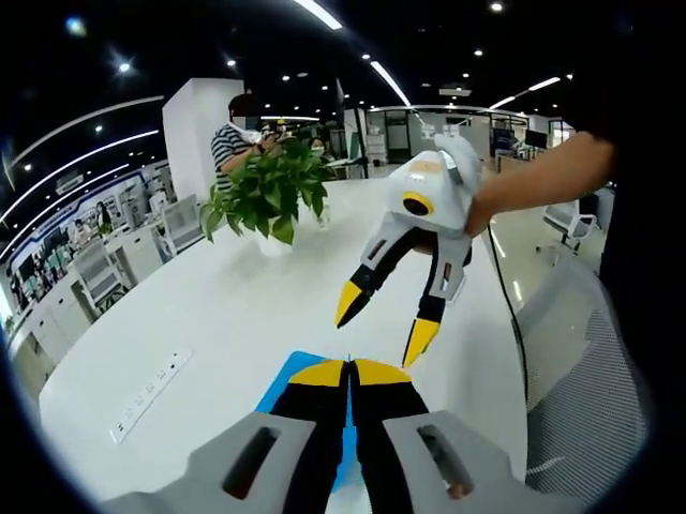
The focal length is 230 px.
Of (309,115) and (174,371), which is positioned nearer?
(174,371)

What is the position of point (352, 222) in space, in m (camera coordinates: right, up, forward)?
(0.016, 0.140, 0.861)

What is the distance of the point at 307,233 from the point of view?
813mm

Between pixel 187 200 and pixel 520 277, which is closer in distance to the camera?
pixel 520 277

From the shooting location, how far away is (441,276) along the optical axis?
0.631ft

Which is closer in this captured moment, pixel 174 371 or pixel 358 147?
pixel 174 371

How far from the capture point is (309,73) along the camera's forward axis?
3.120 metres

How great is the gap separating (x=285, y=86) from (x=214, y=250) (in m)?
4.336

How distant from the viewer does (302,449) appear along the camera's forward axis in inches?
1.68

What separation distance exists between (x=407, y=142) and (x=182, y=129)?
5178 mm

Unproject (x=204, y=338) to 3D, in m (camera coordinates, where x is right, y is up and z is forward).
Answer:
(-0.300, -0.168, 0.384)

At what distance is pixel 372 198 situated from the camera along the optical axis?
3.708 ft

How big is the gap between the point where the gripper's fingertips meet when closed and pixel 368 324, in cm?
28.4

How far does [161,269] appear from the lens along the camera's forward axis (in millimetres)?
730

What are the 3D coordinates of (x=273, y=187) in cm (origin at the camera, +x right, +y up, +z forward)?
(-17.4, 16.7, 49.6)

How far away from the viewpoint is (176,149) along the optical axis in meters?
2.378

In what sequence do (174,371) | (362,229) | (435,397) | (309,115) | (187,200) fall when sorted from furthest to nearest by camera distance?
(309,115)
(187,200)
(362,229)
(174,371)
(435,397)

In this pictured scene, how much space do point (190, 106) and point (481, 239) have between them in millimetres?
3600

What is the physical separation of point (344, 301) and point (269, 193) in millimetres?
376

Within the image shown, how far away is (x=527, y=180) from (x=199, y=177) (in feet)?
11.293

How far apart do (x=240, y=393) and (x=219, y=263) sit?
0.528 metres

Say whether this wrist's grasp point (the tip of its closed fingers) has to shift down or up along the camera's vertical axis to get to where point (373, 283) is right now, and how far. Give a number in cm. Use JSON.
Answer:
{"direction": "up", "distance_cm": 3.4}

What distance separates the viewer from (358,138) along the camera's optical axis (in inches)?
68.66

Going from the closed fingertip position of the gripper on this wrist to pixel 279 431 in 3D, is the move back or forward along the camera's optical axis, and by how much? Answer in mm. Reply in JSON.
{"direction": "back", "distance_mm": 66}

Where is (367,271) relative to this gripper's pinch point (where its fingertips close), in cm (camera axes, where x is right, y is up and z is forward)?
(1.6, 4.6, 11.3)

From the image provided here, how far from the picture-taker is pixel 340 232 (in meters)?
0.775

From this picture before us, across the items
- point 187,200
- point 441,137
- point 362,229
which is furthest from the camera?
point 187,200
